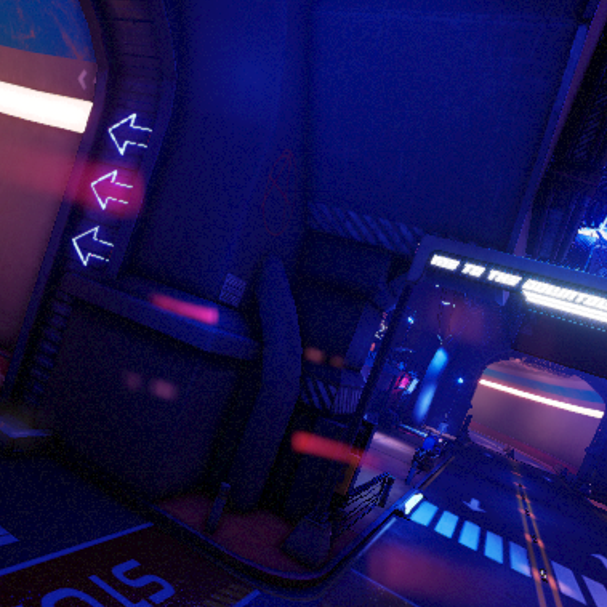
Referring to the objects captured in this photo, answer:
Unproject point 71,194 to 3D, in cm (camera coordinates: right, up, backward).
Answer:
(-587, 268, -1276)

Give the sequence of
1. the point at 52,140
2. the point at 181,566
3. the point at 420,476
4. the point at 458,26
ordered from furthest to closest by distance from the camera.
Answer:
the point at 420,476 > the point at 52,140 > the point at 458,26 > the point at 181,566

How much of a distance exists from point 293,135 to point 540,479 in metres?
45.7

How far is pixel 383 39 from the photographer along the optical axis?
1088cm

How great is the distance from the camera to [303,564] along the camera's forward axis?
33.2 feet

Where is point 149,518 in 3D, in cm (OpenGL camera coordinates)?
(-321, -447, -990)

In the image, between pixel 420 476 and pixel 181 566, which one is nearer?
pixel 181 566

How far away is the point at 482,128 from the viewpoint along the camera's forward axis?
10.9 m

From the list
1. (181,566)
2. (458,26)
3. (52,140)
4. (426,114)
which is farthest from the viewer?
(52,140)

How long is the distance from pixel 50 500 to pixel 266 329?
5931 mm

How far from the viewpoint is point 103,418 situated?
11021 millimetres

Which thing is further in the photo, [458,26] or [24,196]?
[24,196]

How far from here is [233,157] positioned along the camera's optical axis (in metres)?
11.6

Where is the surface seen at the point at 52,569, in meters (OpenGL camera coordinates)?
(-3.82, -4.03, -6.97)

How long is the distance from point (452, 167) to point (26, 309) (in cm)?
1136

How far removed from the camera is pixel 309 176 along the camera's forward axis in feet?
43.6

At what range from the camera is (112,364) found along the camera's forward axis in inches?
441

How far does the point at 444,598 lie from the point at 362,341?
22.2 ft

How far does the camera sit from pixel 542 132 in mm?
10409

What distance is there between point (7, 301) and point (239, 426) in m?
7.75

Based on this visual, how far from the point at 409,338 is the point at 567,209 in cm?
4907

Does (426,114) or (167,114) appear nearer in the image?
(426,114)

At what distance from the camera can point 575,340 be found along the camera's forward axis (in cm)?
973
